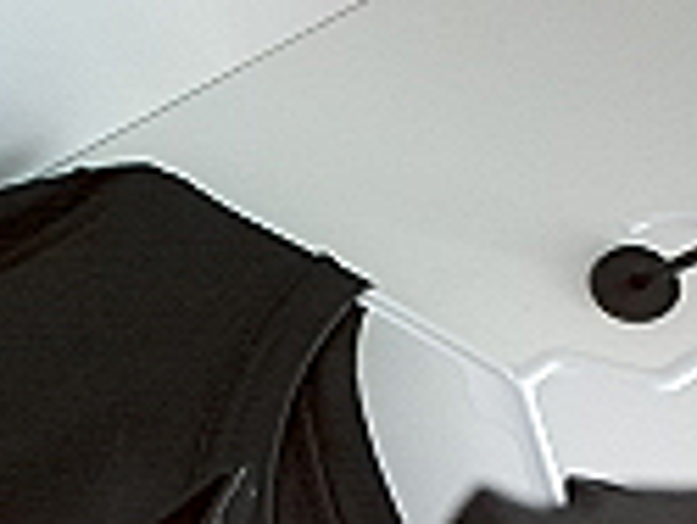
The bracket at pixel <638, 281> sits 26.0 centimetres from the camera.
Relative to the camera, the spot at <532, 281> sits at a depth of 26.5 centimetres.
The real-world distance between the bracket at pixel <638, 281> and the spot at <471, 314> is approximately 8.4 centimetres.
